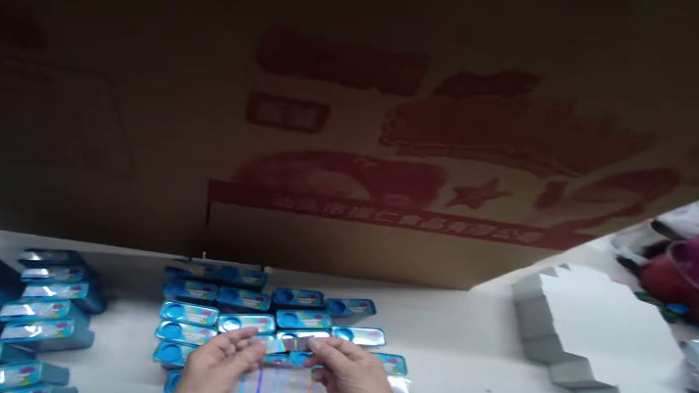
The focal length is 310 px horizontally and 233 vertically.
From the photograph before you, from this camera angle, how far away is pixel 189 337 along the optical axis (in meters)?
0.332

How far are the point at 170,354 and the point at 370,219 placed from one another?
0.361 meters

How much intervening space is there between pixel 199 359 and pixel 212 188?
0.263 metres

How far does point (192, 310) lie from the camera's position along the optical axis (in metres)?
0.357

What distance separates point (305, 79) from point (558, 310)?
0.696 meters

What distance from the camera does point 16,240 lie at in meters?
0.415

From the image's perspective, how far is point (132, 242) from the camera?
51.7cm

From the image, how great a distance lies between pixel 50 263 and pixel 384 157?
50.0 centimetres

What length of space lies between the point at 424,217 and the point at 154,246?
50.6 centimetres

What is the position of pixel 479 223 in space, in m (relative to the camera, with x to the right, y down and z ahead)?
(0.170, 0.055, 0.494)

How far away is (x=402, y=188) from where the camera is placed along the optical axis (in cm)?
41.2

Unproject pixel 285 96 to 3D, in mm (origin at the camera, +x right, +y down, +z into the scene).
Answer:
(-58, -114, 288)

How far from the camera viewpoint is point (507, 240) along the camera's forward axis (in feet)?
1.737

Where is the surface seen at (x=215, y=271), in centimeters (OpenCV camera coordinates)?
(-20.3, 15.2, 42.8)

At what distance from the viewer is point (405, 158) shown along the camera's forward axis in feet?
1.217

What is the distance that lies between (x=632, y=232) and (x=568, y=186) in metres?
0.913

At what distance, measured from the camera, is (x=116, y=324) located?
0.369 metres

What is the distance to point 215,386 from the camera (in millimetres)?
215

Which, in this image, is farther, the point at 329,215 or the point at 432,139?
the point at 329,215
